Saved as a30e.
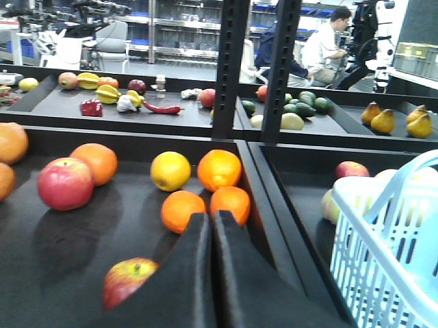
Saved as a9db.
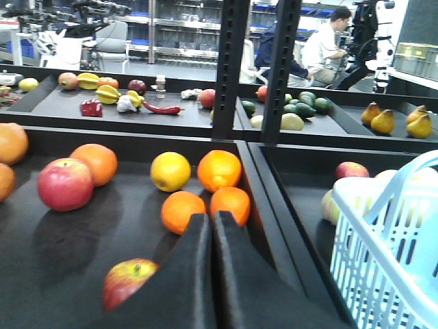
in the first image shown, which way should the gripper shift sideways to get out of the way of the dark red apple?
Right.
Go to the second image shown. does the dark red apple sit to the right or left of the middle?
Left.
